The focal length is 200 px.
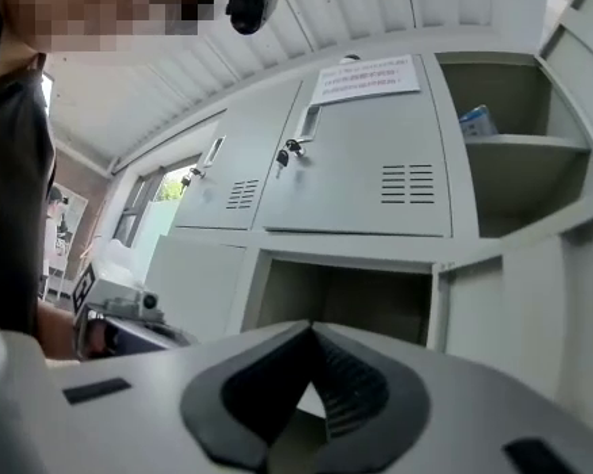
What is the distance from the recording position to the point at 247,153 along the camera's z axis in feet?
1.42

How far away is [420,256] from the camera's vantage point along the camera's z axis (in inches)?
8.04

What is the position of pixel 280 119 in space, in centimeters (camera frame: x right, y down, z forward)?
(-3.9, -26.1, 41.9)

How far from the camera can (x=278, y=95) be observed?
1.553 feet

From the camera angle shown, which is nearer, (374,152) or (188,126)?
(374,152)

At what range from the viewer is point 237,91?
1.44 metres

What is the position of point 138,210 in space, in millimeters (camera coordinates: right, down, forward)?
(-2306, -352, 2635)

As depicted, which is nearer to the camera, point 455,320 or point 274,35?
point 455,320

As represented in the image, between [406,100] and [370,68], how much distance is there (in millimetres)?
151

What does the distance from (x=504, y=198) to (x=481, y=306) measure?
41.6 cm

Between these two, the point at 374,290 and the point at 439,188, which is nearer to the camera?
the point at 439,188

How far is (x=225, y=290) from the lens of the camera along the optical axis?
1.061 ft

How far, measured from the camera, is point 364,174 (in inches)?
10.56

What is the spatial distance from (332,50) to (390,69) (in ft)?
3.91

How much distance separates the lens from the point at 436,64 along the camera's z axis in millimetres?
271

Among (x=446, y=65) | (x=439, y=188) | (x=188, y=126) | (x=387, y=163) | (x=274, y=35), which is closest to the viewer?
(x=439, y=188)

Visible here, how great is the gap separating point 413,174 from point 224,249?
0.32 metres

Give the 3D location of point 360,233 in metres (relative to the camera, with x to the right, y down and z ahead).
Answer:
(0.081, -0.004, 0.250)

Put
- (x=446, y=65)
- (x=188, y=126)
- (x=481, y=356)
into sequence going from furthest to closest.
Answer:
(x=188, y=126) → (x=446, y=65) → (x=481, y=356)

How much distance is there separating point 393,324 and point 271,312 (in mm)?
357

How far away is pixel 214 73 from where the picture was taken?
4.843 feet

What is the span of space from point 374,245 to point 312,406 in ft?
0.81

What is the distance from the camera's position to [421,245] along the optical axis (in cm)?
20.7
